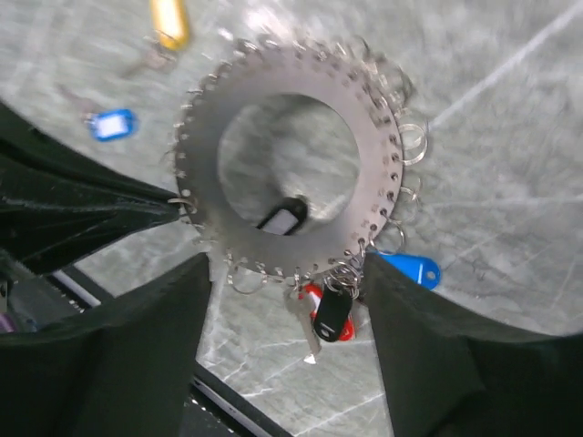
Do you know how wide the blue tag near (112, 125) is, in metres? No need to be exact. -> 0.02 m.
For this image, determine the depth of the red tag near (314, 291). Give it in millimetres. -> 253 mm.
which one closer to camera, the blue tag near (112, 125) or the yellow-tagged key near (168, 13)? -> The yellow-tagged key.
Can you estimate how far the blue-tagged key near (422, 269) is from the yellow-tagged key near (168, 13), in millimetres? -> 251 mm.
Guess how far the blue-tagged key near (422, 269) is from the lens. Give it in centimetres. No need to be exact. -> 22 cm.
